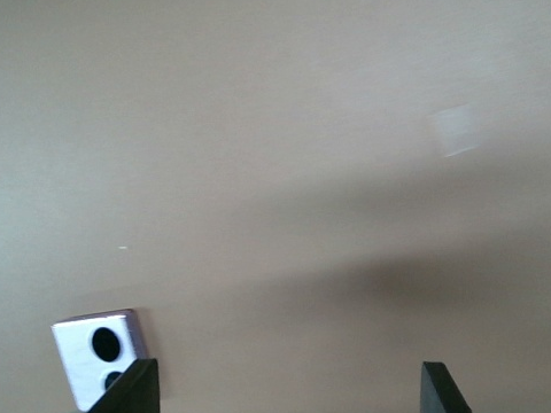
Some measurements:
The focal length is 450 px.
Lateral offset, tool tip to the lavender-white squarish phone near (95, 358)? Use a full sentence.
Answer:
The left/right displacement of the lavender-white squarish phone near (95, 358) relative to the tool tip is 0.181 meters to the left.
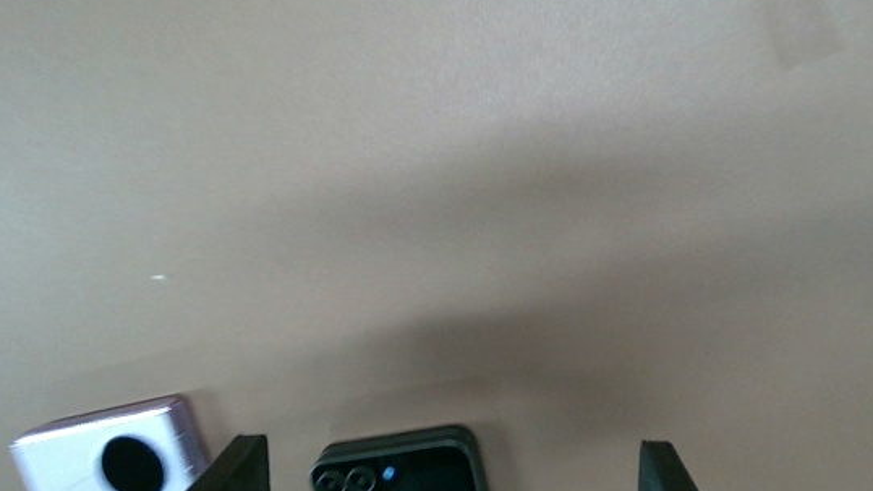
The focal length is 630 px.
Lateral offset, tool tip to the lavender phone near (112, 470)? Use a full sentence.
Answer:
The left/right displacement of the lavender phone near (112, 470) relative to the tool tip is 0.157 meters to the left.
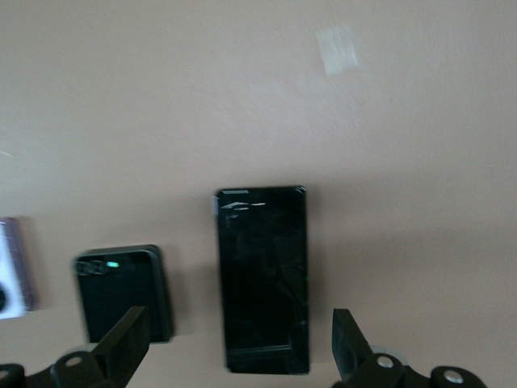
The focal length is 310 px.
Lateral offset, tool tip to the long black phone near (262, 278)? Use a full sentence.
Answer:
The left/right displacement of the long black phone near (262, 278) relative to the tool tip is 0.012 meters to the right.
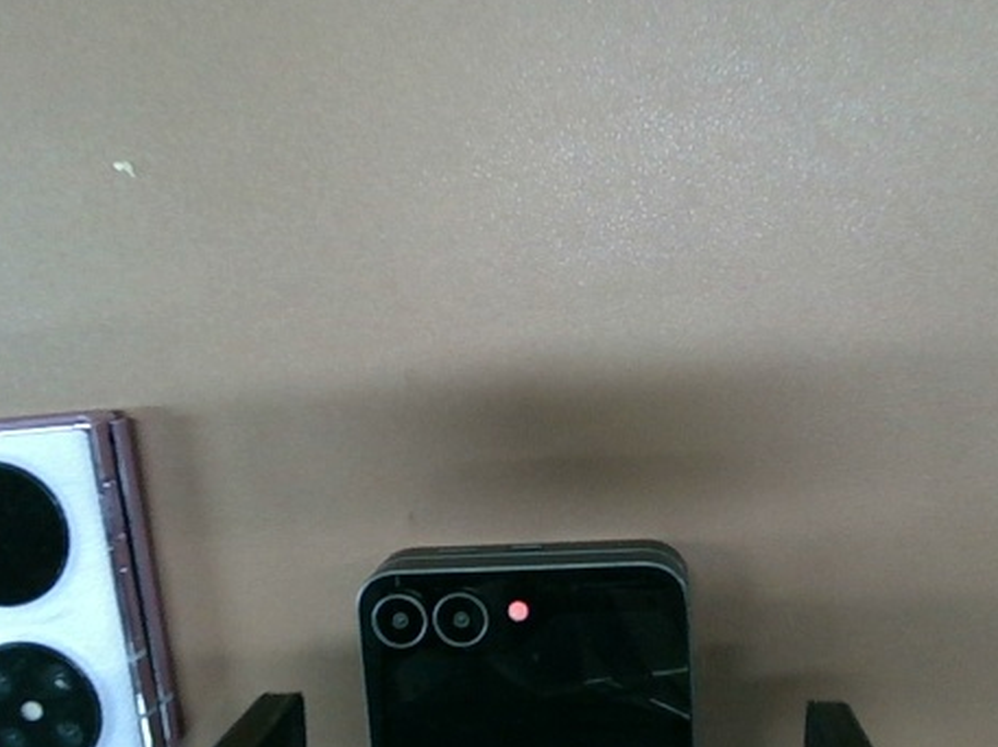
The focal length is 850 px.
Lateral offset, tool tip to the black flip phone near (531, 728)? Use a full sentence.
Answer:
The left/right displacement of the black flip phone near (531, 728) relative to the tool tip is 0.007 meters to the left.
